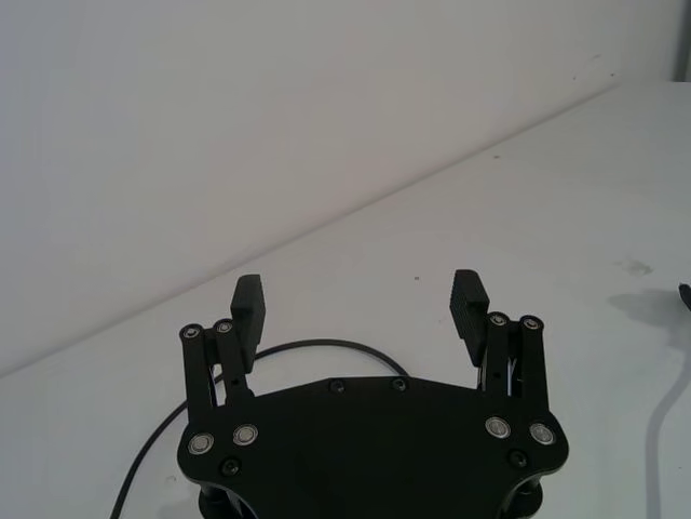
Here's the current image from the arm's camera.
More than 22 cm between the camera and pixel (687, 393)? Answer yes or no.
yes
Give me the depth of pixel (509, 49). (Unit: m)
I'd say 0.639 m.
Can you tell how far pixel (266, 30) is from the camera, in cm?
Maybe 44.3 cm.
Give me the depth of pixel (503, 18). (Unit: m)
0.612 m, roughly.
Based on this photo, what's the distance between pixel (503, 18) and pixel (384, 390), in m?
Around 0.667 m.
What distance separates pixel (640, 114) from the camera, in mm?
Depth: 696 mm.
